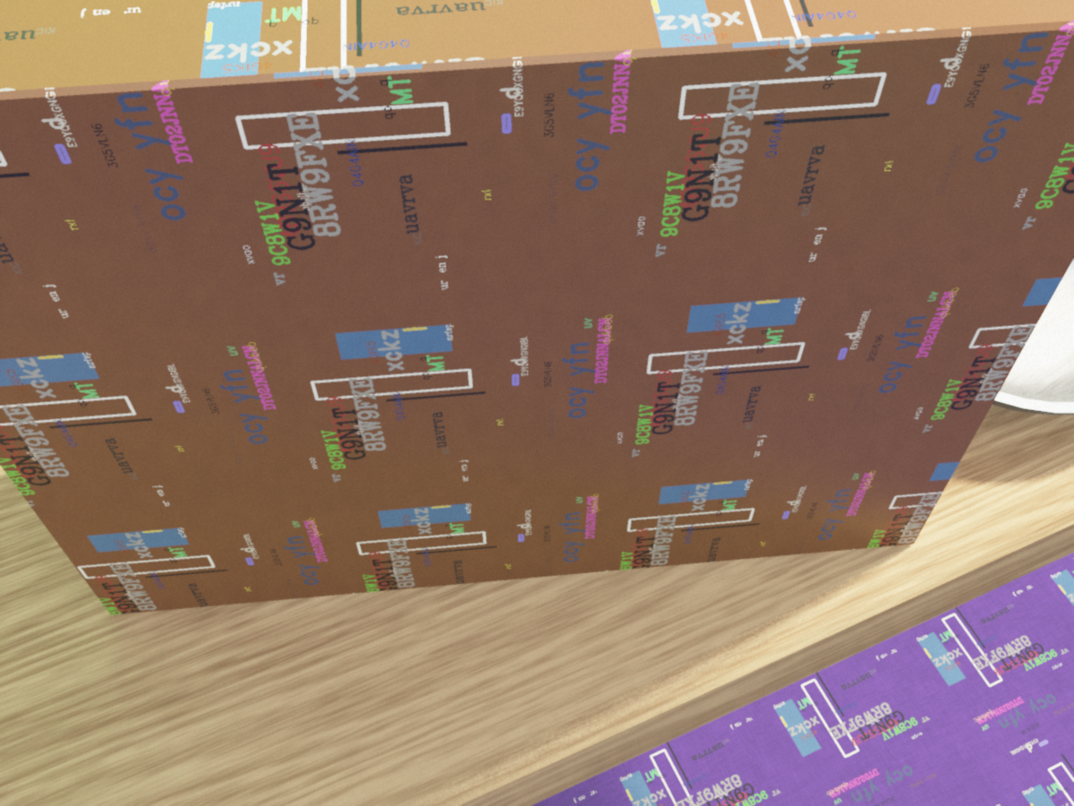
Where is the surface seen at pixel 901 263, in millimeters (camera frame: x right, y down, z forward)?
(64, -24, 201)

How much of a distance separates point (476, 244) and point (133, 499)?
10.2 cm

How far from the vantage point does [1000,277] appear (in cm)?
20.7

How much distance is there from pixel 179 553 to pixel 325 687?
0.047 meters

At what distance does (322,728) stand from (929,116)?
187 mm

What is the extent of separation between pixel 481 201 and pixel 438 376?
4.6 cm

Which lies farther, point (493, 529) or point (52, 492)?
point (493, 529)

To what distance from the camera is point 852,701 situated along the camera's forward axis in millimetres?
1161

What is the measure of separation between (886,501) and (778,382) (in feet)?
0.207

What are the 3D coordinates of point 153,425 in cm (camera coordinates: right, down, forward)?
(-7.3, 0.4, 22.0)

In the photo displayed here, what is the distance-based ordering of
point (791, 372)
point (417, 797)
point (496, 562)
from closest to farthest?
point (791, 372) < point (417, 797) < point (496, 562)

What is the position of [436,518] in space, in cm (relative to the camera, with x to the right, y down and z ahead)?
(-2.3, 2.6, 25.9)

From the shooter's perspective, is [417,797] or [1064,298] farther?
[1064,298]

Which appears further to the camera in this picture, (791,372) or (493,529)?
(493,529)

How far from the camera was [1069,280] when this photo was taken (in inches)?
13.33

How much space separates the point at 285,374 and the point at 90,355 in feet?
0.109

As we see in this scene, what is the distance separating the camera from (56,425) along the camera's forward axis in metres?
0.217

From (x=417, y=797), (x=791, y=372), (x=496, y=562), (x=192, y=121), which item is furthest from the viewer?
(x=496, y=562)

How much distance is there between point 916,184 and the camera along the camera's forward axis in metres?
0.185

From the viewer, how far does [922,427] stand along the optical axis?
247 mm

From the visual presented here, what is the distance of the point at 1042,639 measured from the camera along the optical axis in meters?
1.198

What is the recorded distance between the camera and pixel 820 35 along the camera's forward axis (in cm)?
16.1

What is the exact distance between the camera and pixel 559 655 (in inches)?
10.94
